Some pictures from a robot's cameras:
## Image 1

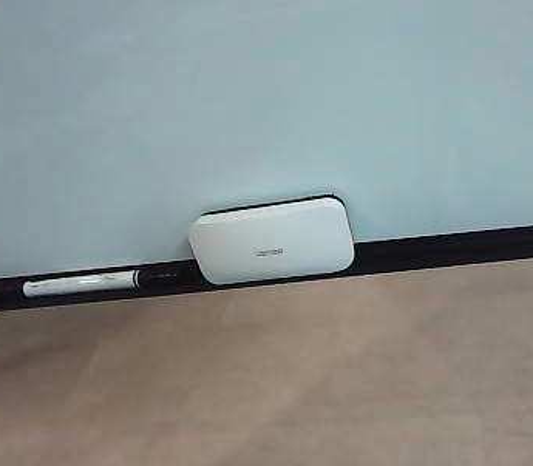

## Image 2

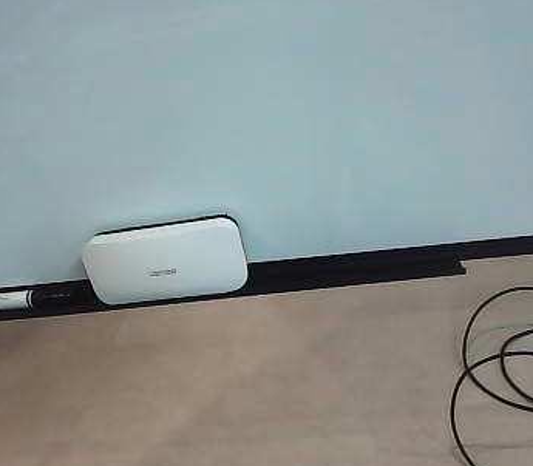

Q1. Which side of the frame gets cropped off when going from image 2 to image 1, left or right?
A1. Right

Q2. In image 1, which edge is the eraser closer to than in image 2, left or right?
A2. Right

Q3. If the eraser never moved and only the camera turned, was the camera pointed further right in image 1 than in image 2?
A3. No

